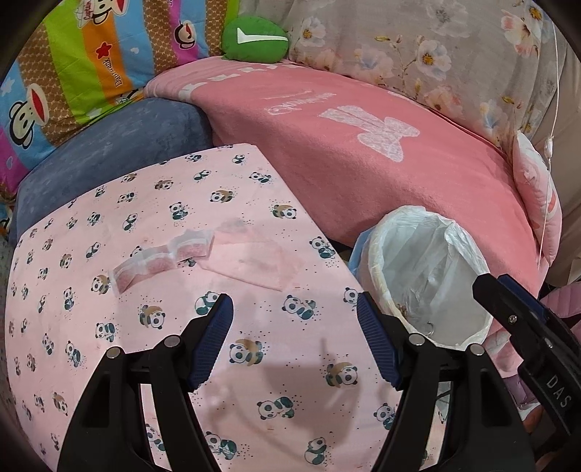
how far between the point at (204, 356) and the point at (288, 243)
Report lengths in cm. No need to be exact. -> About 22 cm.
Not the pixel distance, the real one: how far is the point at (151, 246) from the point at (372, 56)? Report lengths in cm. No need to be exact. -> About 104 cm.
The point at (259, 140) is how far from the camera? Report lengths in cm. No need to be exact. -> About 50 cm.
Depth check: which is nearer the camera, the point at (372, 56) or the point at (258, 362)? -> The point at (258, 362).
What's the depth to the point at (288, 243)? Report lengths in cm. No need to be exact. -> About 29 cm.
